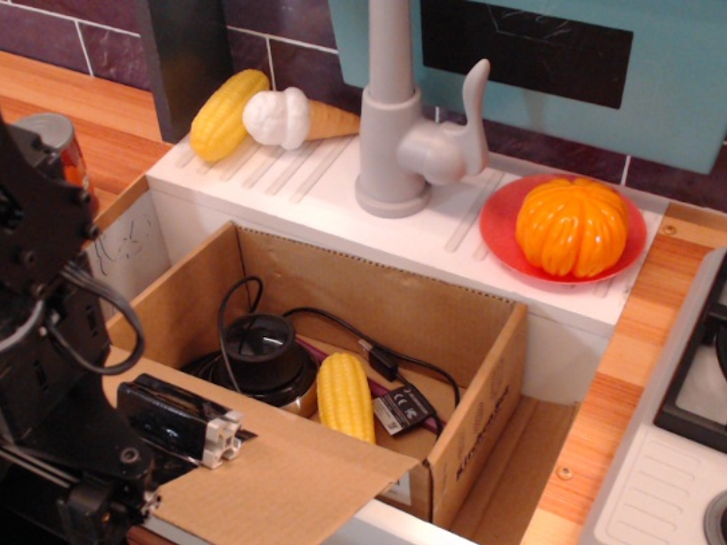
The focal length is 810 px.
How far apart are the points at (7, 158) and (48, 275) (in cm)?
3.8
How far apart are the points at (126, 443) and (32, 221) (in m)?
0.078
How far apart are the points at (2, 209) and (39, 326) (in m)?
0.036
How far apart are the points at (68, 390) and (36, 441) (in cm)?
1.9
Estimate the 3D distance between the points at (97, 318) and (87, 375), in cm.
2.0
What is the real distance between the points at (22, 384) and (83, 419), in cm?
2.4
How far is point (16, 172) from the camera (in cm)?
18.1
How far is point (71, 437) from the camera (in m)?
0.242
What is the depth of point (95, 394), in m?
0.252
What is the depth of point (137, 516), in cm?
24.8
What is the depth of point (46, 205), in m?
0.196
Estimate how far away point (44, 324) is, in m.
0.227
